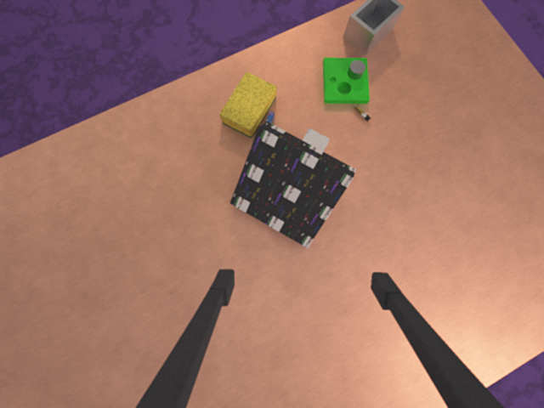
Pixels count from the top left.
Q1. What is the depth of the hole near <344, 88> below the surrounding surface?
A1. approximately 14mm

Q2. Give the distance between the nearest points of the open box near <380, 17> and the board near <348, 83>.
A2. approximately 18mm

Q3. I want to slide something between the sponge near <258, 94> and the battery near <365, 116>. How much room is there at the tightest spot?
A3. approximately 169mm

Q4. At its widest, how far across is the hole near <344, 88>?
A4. approximately 31mm

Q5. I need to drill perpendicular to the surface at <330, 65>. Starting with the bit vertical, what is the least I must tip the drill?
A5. approximately 0 deg

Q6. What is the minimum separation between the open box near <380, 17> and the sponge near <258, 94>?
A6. approximately 217mm

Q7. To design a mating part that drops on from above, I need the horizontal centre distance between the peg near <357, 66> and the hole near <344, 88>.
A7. approximately 44mm

